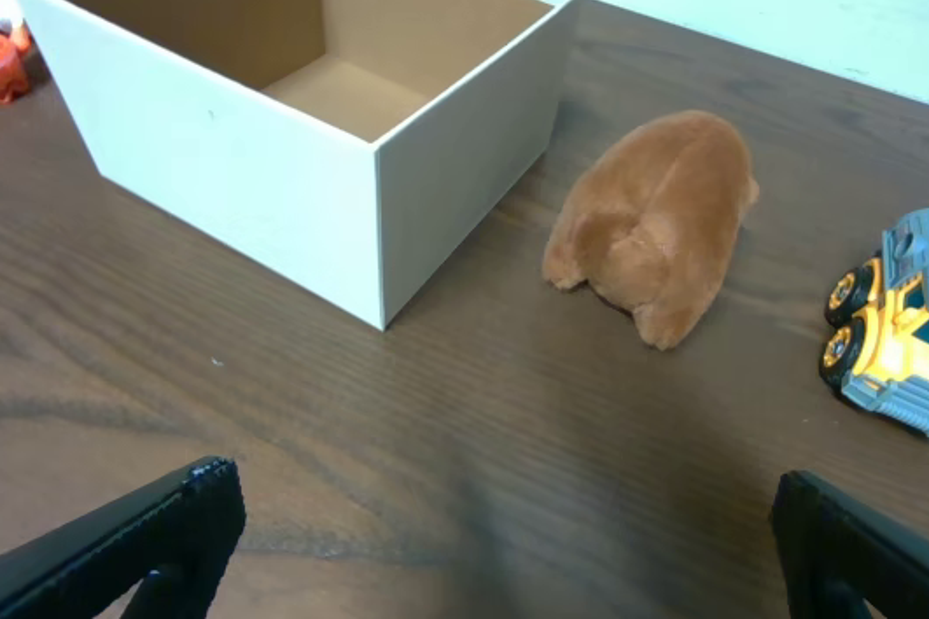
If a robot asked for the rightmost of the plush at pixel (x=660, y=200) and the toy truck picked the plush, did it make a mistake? yes
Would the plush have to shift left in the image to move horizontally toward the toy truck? no
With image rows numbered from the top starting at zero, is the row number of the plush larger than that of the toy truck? no
